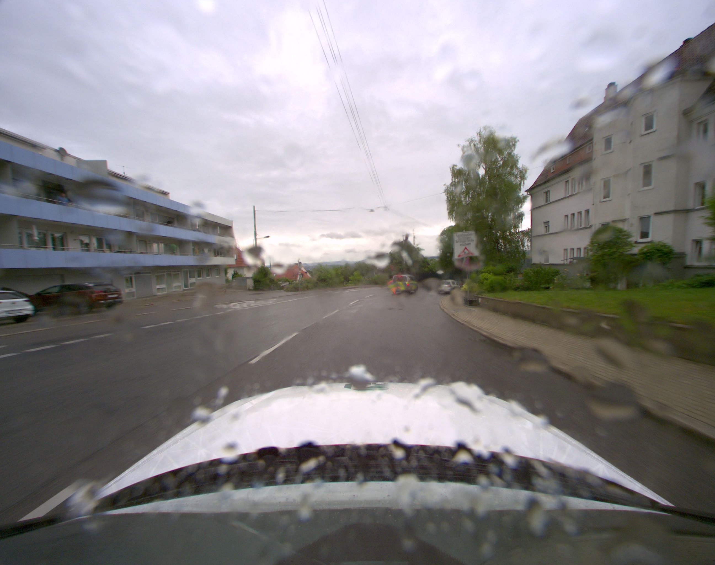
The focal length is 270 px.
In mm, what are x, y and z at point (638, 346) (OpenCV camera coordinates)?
(5099, 1205, 4949)

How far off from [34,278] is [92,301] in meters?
6.68

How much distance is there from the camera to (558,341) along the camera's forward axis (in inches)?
229

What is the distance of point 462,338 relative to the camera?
7107 millimetres

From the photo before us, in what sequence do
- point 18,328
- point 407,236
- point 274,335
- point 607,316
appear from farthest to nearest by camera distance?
point 407,236, point 18,328, point 274,335, point 607,316

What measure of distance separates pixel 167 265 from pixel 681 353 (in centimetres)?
3206

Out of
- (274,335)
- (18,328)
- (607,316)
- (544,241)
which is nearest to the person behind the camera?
(607,316)

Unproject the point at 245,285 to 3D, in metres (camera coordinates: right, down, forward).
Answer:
(-16.08, 0.63, 36.73)

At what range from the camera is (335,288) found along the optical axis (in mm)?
33528

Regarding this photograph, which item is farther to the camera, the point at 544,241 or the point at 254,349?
the point at 544,241

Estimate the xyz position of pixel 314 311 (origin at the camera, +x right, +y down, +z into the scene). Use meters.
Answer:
(-2.46, 1.53, 13.68)

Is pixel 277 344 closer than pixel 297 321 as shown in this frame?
Yes

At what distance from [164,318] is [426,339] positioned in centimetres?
1119

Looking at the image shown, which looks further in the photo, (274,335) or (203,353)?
(274,335)

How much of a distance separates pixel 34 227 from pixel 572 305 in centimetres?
2737

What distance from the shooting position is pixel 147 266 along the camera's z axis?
23.2 metres

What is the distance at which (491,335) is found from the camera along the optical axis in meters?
7.01

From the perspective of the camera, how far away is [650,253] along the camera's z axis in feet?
41.7

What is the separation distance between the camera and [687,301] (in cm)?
524

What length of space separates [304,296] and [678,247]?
24729 mm

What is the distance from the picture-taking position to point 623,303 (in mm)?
6062

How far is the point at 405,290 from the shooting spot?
2664cm

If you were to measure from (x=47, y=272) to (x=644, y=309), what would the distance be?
27986 millimetres
